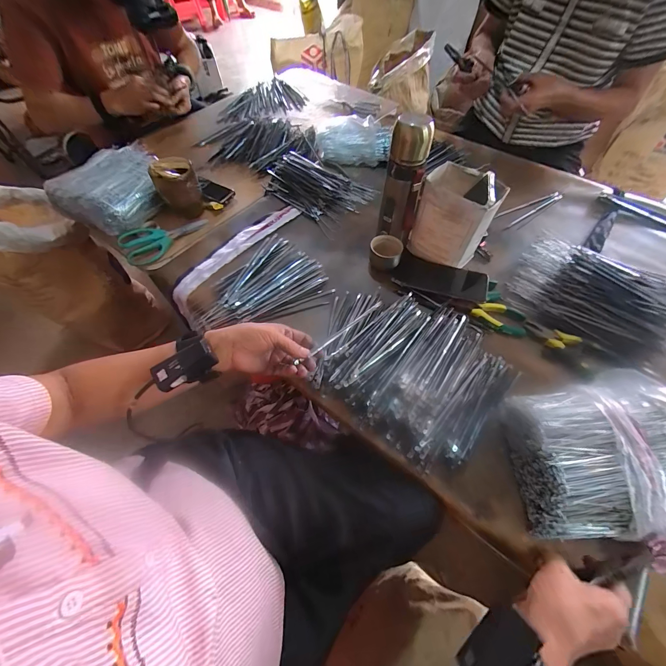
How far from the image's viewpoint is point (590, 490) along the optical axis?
1.141 ft

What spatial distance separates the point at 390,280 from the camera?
1.976ft

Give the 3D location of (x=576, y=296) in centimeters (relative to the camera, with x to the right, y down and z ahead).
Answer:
(42.8, -6.5, 53.0)

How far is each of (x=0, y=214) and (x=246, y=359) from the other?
3.612 ft

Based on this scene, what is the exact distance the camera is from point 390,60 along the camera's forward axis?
4.363ft

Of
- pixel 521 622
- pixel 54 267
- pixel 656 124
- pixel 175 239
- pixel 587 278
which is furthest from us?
pixel 656 124

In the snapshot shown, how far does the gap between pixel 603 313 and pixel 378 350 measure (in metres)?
0.406

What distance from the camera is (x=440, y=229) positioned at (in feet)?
1.793

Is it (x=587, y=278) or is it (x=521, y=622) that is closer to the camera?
(x=521, y=622)

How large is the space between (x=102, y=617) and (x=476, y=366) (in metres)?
0.489

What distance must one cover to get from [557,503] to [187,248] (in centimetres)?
74.7

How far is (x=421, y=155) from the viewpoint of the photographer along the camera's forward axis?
47.9cm

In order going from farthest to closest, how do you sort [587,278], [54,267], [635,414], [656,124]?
[656,124] > [54,267] > [587,278] > [635,414]

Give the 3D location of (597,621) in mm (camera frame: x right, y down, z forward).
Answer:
(240, 262, 274)

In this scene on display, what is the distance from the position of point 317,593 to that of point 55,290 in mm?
1054

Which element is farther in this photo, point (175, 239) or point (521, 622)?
point (175, 239)

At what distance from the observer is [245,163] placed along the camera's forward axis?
0.790m

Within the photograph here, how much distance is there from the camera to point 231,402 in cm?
111.8

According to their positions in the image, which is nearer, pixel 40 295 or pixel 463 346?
pixel 463 346

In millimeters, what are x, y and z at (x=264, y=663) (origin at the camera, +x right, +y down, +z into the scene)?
(-73, 349, 318)

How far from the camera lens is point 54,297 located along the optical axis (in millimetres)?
914

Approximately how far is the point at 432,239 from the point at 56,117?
1140mm

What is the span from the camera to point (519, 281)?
0.582 meters
